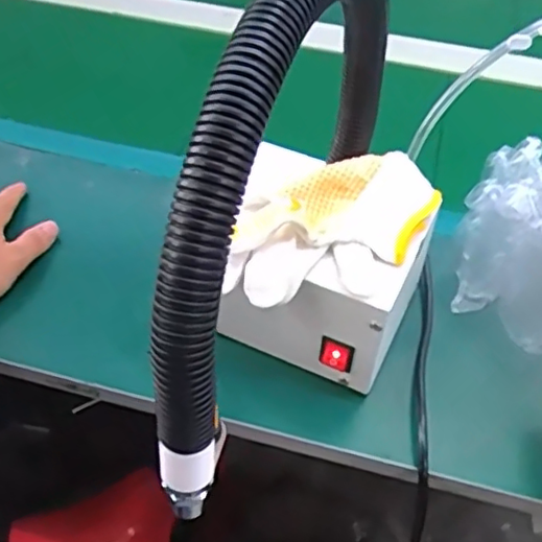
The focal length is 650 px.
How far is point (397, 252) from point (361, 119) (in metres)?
0.100

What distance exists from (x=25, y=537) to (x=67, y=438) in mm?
105

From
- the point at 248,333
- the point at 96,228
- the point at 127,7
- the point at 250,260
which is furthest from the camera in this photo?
the point at 127,7

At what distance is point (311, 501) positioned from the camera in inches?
41.28

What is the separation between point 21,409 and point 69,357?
0.173 metres

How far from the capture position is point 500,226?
517 mm

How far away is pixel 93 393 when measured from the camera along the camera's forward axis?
514 millimetres

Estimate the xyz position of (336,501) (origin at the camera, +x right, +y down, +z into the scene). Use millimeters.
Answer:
(105, 370, 1049)

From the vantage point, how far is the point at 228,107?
0.267 m

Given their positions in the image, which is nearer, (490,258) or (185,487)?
(185,487)

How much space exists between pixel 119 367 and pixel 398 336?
0.781 feet

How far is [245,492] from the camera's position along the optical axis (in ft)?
3.419

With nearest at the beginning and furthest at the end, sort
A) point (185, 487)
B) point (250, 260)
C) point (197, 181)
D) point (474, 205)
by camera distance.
point (197, 181)
point (185, 487)
point (250, 260)
point (474, 205)

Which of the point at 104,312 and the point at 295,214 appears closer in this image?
the point at 295,214

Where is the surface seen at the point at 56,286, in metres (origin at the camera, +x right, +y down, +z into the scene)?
(-0.189, 0.014, 0.580)

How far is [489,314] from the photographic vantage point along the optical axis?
567 mm

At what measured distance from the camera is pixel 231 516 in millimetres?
1034

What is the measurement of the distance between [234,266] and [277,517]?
71.9 centimetres

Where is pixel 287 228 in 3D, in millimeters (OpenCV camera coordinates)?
(12, -30, 453)

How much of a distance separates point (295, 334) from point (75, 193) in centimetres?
31.7

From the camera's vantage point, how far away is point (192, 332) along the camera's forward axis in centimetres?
27.0

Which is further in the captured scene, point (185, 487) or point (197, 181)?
point (185, 487)

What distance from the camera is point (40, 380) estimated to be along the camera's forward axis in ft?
1.678
